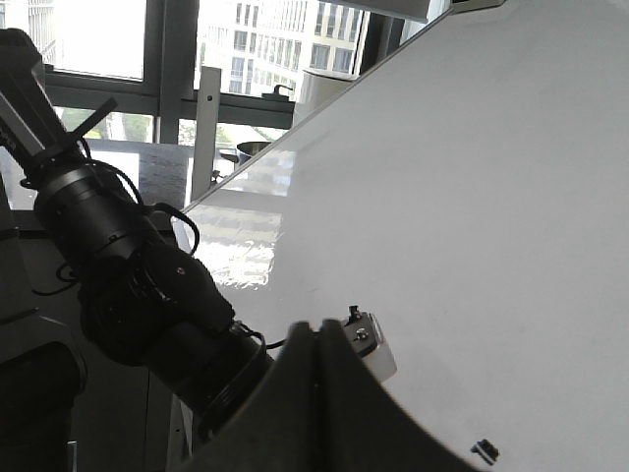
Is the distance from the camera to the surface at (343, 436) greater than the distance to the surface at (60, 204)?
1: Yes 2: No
2
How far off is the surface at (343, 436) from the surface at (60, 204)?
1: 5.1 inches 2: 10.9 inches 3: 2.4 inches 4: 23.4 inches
2
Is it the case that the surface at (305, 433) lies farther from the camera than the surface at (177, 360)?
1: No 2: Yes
1
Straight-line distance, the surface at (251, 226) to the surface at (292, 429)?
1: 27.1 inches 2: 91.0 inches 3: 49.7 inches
1
